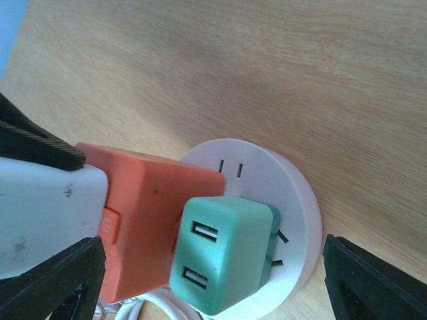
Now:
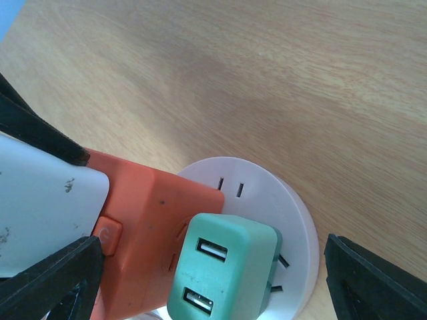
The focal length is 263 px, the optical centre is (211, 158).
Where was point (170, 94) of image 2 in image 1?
[161, 84]
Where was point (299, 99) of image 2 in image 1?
[279, 69]
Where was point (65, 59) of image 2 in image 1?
[64, 66]
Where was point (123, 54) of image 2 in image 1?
[115, 53]
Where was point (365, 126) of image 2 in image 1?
[343, 86]
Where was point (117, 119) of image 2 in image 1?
[118, 115]
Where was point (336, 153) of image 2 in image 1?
[318, 116]
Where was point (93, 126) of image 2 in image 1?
[97, 126]
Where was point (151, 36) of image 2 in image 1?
[137, 31]
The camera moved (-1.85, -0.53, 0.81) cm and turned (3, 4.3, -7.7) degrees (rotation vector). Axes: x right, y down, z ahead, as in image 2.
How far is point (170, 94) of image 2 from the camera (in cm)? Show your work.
Match in image 1: (161, 84)
Lens distortion: small
Without the rotation = (161, 84) rotated by (-3, -4.3, 7.7) degrees = (151, 90)
Shift in x = 151 - 170 = -19 px
Pixels from centre = 151 - 211 = -60 px
Depth = (focal length · move right - pixels from centre · move ahead) / shift = (263 · (-1.85) - (-60) · 0.81) / (-19) = (-486.55 - (-48.6)) / (-19) = -437.95 / (-19) = 23.1 cm
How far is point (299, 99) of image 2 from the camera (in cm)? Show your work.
Match in image 1: (279, 69)
Lens distortion: small
Without the rotation = (279, 69) rotated by (-3, -4.3, 7.7) degrees = (267, 94)
Shift in x = 267 - 299 = -32 px
Pixels from centre = 267 - 211 = 56 px
Depth = (focal length · move right - pixels from centre · move ahead) / shift = (263 · (-1.85) - 56 · 0.81) / (-32) = (-486.55 - 45.36) / (-32) = -531.91 / (-32) = 16.6 cm
